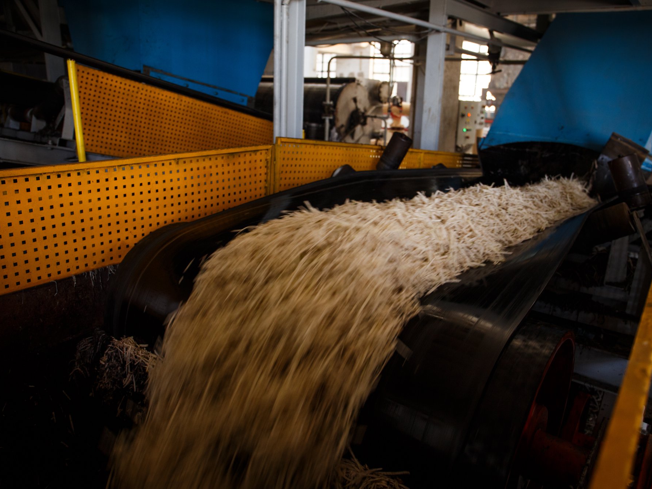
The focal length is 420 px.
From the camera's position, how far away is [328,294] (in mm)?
1352

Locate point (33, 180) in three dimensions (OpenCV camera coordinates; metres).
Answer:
(-1.29, -0.28, 1.90)

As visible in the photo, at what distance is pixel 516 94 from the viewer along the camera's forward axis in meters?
5.34

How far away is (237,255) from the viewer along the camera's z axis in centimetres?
165

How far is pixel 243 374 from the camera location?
1.25 m

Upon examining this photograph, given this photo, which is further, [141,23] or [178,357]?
[141,23]

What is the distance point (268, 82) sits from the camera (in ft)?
25.9

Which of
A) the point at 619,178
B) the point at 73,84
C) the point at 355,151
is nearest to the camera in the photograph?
the point at 73,84

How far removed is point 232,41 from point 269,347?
206 inches

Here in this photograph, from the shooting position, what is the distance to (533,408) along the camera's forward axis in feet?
4.39

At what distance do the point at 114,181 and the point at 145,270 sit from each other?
0.66m

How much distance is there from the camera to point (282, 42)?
131 inches

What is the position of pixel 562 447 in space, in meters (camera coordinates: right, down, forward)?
(0.73, 0.63, 1.29)

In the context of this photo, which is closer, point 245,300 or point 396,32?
point 245,300

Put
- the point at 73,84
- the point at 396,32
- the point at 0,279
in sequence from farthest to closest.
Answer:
the point at 396,32, the point at 73,84, the point at 0,279

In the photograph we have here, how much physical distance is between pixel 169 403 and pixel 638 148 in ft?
15.8

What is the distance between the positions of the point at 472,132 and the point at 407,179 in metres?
5.96

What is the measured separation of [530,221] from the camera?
8.18 ft

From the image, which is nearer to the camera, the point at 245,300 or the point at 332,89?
the point at 245,300

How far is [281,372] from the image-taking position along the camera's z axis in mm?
1227

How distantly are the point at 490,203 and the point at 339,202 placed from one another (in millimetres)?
909

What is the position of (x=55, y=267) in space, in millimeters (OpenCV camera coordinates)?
(-1312, 114, 2085)

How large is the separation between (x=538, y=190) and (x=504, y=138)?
2272mm
